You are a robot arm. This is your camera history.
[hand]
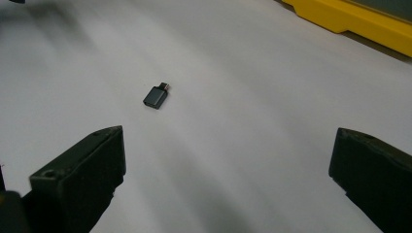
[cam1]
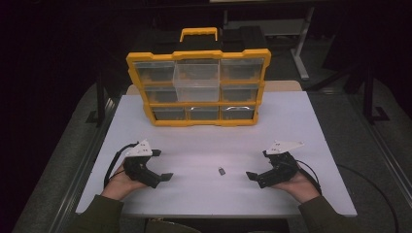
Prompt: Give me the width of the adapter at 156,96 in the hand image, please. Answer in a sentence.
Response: I'd estimate 1.5 centimetres.

